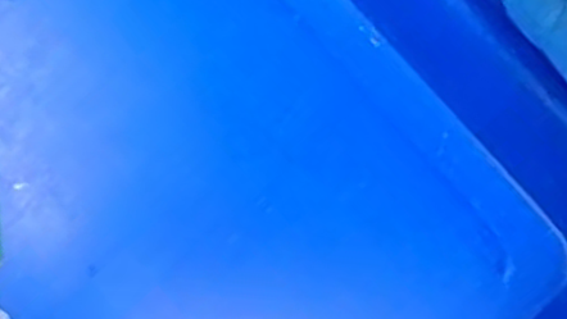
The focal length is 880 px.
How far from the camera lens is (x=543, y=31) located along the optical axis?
0.22m

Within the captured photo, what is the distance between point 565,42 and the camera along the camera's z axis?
0.21 meters

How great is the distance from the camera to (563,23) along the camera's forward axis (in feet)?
0.69

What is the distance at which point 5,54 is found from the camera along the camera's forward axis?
241mm
